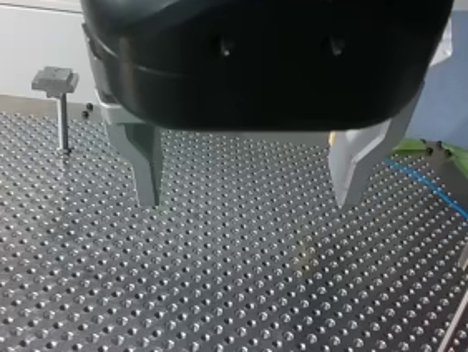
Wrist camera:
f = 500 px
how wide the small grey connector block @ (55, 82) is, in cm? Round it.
I'd put it at 4 cm.
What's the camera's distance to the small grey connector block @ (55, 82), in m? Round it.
I'd estimate 0.56 m.
